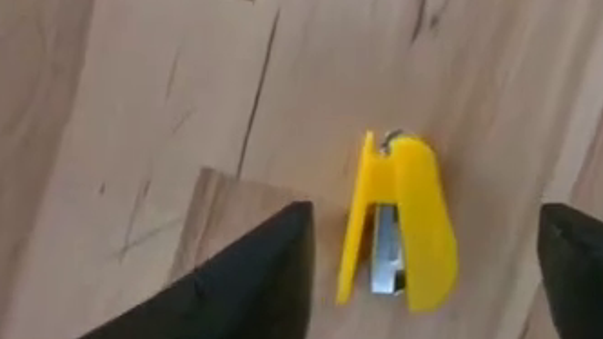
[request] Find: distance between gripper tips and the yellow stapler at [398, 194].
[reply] ~19 mm
